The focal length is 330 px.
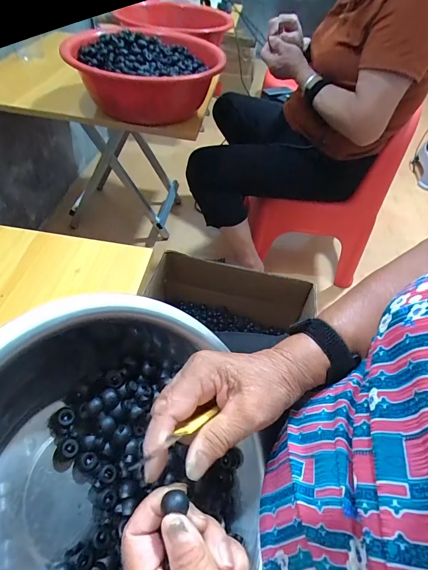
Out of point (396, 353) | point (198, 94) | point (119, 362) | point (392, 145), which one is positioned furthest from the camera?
point (392, 145)

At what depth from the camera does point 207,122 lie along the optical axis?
1.678 m

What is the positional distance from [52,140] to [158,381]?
1134mm

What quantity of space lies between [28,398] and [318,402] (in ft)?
0.812

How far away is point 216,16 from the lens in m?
0.841

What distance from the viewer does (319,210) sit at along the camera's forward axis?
94.9 centimetres

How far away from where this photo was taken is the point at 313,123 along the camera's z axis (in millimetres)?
808

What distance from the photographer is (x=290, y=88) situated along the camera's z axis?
52.49 inches

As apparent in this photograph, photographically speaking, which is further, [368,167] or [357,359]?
[368,167]

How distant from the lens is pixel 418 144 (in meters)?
1.709

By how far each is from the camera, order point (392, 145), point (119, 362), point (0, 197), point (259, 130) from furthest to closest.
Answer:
point (259, 130)
point (0, 197)
point (392, 145)
point (119, 362)

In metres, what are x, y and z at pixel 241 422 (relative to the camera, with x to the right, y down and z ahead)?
(0.019, 0.096, 0.229)

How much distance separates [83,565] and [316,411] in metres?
0.220

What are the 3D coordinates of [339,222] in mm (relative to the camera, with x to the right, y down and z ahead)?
(376, -186, 983)

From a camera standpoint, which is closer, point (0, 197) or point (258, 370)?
point (258, 370)

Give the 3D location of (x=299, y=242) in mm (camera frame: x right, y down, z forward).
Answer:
(333, -165, 1279)

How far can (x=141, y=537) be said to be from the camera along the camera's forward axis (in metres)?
0.205

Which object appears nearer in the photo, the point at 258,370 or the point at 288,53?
the point at 258,370

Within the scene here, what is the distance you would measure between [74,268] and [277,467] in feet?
1.120

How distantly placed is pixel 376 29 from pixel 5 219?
3.420 feet

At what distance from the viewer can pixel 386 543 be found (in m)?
0.154

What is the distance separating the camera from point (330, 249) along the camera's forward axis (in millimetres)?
1323

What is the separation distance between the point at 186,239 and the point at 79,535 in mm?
1017
